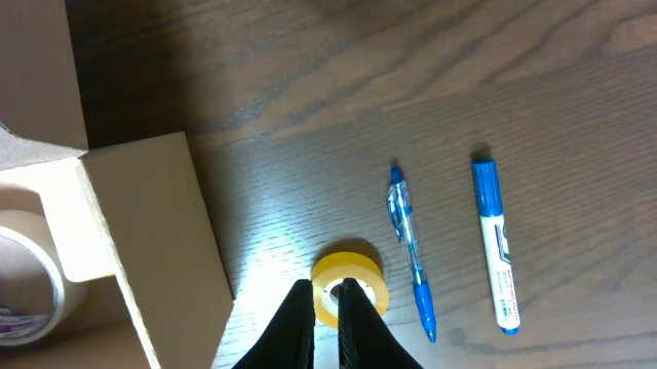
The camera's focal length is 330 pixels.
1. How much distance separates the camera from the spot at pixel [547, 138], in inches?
Around 8.9 inches.
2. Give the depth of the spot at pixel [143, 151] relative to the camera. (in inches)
Around 6.4 inches.
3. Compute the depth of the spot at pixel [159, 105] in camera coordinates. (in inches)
Around 8.4 inches.
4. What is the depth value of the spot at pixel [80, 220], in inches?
Around 8.1 inches.
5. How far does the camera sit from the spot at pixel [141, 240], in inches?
Around 5.8 inches.
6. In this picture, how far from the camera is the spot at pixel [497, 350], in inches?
Around 10.6 inches.
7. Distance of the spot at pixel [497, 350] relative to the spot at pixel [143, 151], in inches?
Around 11.7 inches.
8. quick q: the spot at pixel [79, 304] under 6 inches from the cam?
No.
